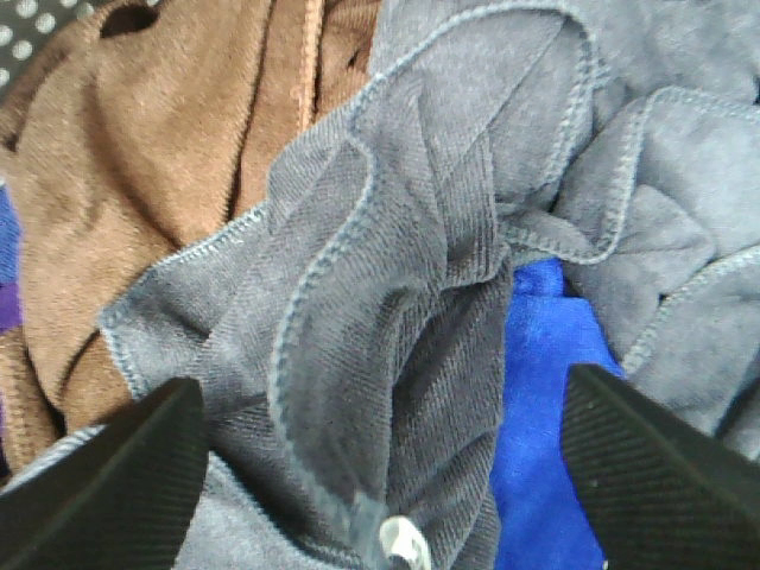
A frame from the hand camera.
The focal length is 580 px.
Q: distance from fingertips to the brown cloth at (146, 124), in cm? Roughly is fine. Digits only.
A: 11
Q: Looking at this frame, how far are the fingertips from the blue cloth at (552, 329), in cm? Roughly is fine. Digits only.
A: 9
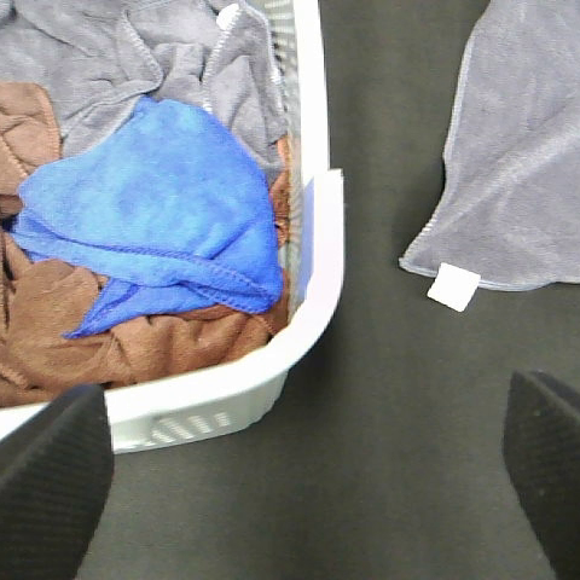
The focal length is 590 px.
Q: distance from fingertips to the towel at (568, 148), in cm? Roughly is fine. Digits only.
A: 39
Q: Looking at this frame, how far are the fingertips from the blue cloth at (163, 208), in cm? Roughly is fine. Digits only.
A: 24
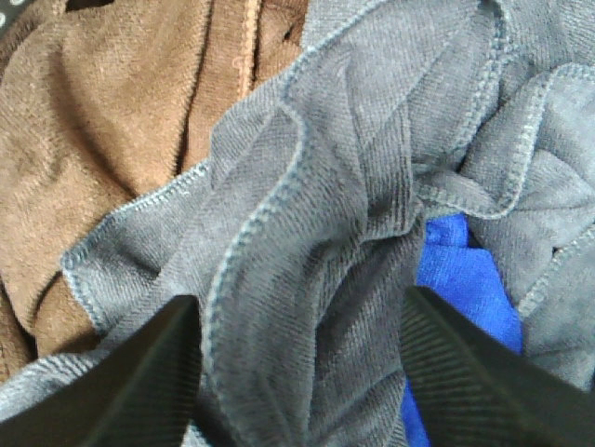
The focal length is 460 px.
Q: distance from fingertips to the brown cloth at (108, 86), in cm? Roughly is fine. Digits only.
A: 10
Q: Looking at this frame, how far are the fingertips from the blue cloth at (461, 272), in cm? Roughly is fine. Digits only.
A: 8
